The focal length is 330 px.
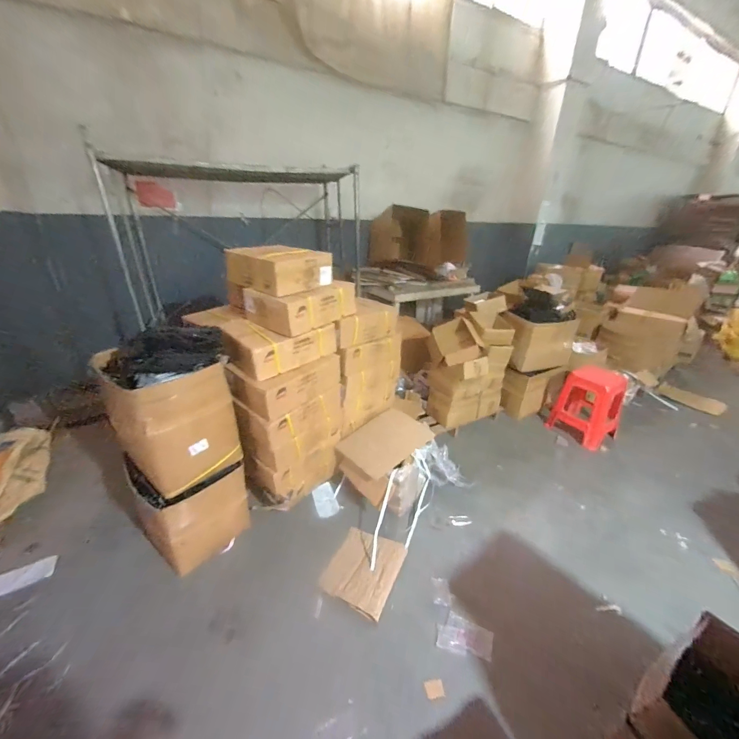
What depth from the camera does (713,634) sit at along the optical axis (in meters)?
1.002

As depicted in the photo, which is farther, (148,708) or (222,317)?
(222,317)

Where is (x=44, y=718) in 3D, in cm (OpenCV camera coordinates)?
(-107.7, 115.6, 108.8)

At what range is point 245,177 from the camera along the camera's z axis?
2.357 m

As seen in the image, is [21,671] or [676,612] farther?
[676,612]

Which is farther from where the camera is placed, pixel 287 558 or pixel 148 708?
pixel 287 558

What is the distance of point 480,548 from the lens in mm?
1859

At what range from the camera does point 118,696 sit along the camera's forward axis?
113.1 centimetres

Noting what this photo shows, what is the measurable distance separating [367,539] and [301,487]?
43.2 centimetres

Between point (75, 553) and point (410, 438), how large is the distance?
71.49 inches

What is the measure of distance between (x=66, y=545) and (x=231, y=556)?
0.807 metres

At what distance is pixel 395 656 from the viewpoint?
1317 mm

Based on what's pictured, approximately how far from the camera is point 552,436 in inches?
96.58

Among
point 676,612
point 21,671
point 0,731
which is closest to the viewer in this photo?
point 0,731

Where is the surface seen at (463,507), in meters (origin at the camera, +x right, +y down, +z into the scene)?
(0.534, 0.780, 1.858)

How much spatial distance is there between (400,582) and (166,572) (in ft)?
3.511

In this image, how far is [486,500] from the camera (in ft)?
6.227

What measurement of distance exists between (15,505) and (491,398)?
2931 millimetres

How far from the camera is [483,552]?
1.869m

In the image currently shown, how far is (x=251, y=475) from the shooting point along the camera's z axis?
1.643m

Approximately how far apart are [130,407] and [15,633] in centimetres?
104.2

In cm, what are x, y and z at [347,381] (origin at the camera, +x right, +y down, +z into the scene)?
(-12.2, 6.9, 184.8)

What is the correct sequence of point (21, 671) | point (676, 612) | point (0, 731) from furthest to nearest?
point (676, 612)
point (21, 671)
point (0, 731)
